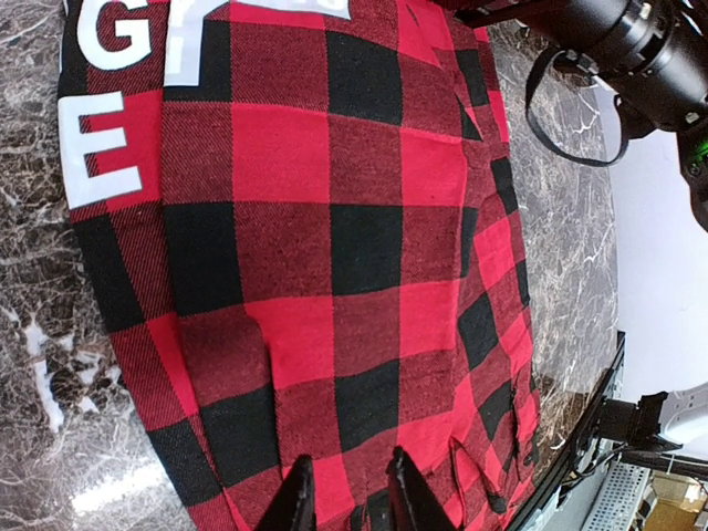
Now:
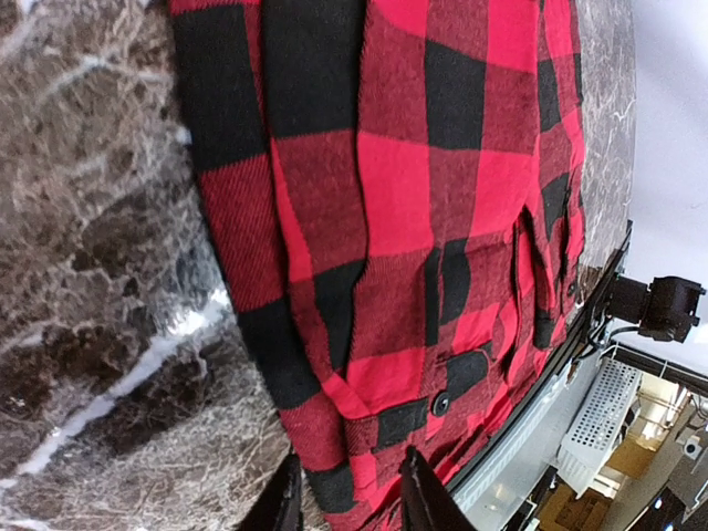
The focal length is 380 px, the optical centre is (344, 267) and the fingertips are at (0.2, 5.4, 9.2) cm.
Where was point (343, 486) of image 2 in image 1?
out of view
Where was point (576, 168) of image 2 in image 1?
[521, 369]
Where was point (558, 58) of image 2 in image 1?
[494, 284]
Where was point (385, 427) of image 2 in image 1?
out of view
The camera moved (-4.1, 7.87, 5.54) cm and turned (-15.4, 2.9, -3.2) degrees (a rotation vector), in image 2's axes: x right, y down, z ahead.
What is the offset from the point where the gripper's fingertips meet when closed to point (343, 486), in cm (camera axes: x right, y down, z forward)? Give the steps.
Match in image 1: out of view, so can't triangulate
Depth by eye ≈ 14.7 cm
Right of the camera ≈ 0.0 cm
Down from the camera ≈ 9.5 cm
Offset = (right, down, depth) − fingertips = (0.0, 9.5, 14.7) − (0.2, 5.4, 9.2) = (-0.2, 4.1, 5.5) cm
Between the fingers? no
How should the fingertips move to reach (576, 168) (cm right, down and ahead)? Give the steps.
Match in image 1: (521, 369)
Lens distortion: too large to triangulate
Depth by eye ≈ 21.8 cm
Right of the camera ≈ 15.7 cm
Down from the camera ≈ -6.6 cm
Offset = (right, down, depth) − fingertips = (15.7, -6.6, 21.8) − (0.2, 5.4, 9.2) = (15.5, -12.0, 12.6) cm
Between the fingers? no
